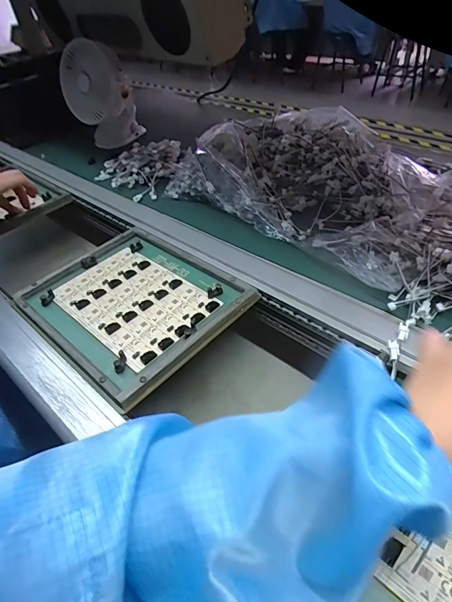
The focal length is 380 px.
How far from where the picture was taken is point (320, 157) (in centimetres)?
57.3

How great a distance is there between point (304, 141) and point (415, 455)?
51.0 centimetres

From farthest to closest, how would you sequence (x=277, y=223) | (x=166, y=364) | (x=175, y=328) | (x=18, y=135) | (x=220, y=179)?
(x=18, y=135)
(x=220, y=179)
(x=277, y=223)
(x=175, y=328)
(x=166, y=364)

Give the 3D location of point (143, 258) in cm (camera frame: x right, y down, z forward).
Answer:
(-11.5, -5.9, 53.0)

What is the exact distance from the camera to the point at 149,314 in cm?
45.0

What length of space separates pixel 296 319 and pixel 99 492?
285 millimetres

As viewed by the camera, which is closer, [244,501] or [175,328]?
[244,501]

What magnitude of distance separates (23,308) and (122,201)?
0.270m

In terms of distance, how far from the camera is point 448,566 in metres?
0.250

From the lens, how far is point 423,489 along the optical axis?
0.582 feet

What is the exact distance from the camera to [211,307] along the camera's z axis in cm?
44.6

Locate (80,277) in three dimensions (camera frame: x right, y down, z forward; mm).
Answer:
(-198, -33, 515)

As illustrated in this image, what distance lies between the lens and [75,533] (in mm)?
192

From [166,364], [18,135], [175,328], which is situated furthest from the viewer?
[18,135]

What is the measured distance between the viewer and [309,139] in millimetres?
584

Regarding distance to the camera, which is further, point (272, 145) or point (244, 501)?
point (272, 145)

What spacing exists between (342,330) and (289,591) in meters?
0.245

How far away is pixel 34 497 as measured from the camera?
8.03 inches

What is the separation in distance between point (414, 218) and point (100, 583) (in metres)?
0.481

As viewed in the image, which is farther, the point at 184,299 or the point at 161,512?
the point at 184,299

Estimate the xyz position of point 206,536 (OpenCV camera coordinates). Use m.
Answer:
(-0.010, 0.121, 0.195)

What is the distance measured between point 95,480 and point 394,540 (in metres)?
0.206

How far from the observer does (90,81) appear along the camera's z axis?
28.19 inches
